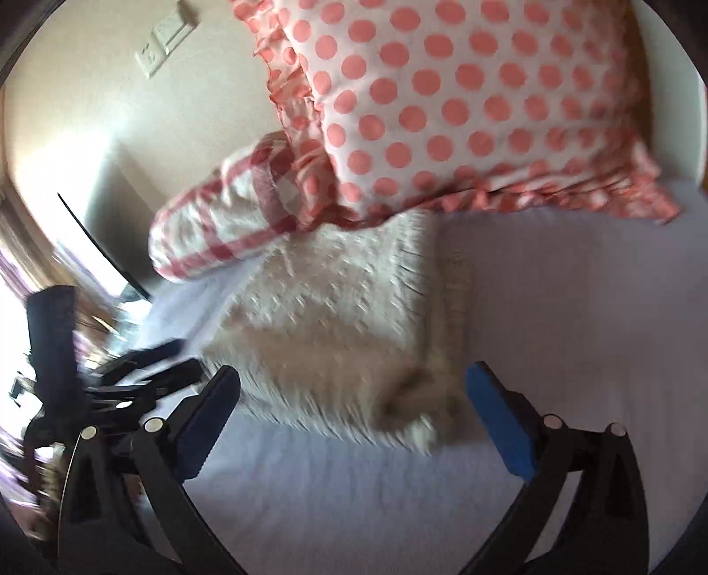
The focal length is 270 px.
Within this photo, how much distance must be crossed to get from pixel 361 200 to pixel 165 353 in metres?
0.278

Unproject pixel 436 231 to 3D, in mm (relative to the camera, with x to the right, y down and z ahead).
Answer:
(67, -47, 211)

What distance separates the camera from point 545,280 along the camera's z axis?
0.197 meters

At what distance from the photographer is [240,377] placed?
0.581 feet

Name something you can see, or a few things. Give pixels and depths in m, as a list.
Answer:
- polka-dot pillow [465,97]: 0.199 m
- lilac bed sheet [575,309]: 0.167 m
- red-check pillow [221,230]: 0.381 m

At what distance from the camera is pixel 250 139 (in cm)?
42.3

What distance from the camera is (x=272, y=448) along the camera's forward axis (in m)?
0.195

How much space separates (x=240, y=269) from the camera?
0.420 meters

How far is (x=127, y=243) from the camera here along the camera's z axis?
2.374ft

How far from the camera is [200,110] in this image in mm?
384

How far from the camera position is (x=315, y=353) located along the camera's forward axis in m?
0.173

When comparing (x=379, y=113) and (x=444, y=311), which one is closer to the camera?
(x=444, y=311)

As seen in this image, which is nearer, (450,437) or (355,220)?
(450,437)

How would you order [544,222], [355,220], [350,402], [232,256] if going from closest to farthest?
[350,402], [544,222], [355,220], [232,256]

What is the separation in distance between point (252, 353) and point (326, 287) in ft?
0.278

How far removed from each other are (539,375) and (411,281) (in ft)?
0.384

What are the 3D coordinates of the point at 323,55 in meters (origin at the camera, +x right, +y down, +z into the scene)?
(-0.032, -0.246, 0.207)

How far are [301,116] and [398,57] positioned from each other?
16.0 cm
